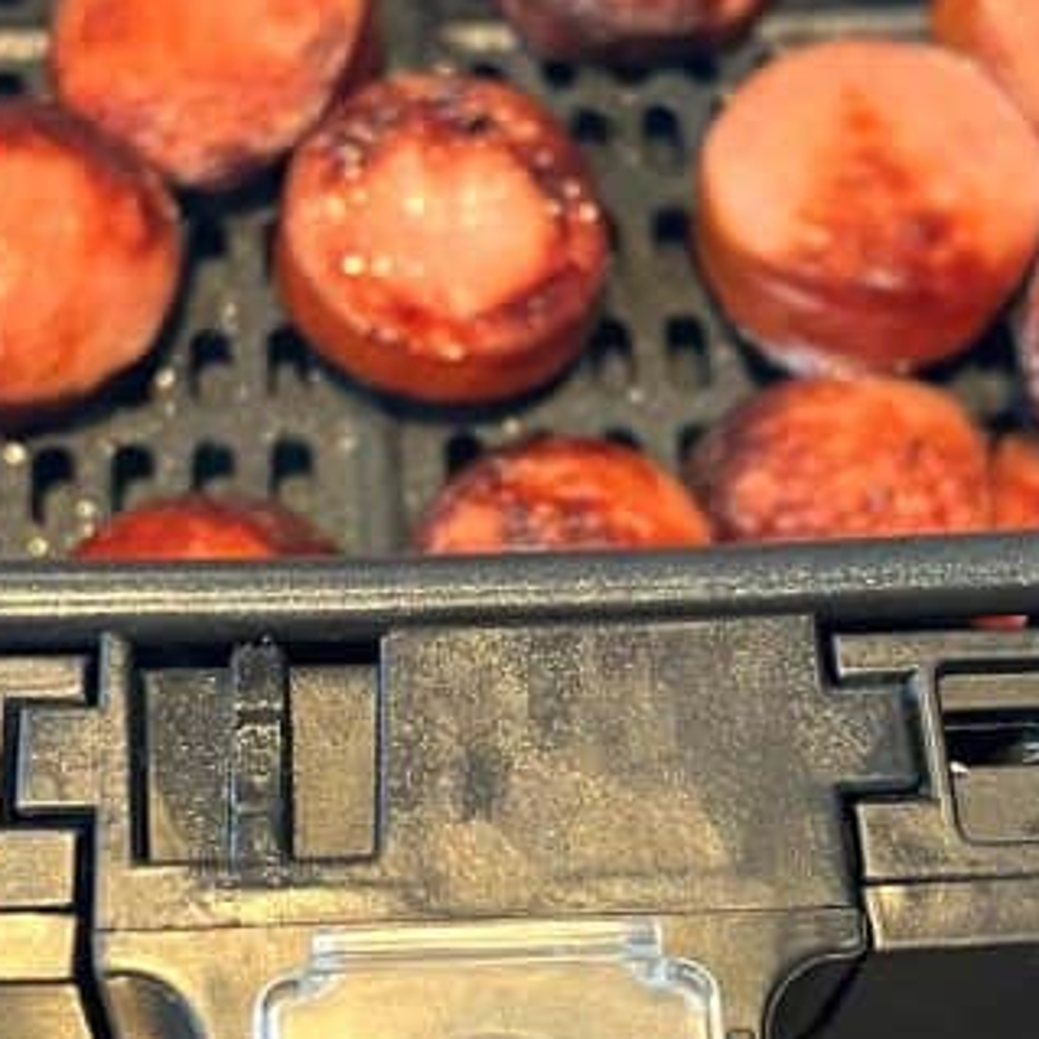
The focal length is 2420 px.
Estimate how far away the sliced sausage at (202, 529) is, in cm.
26.8
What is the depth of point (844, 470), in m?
0.280
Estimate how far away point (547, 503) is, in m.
0.272
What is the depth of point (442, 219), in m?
0.288
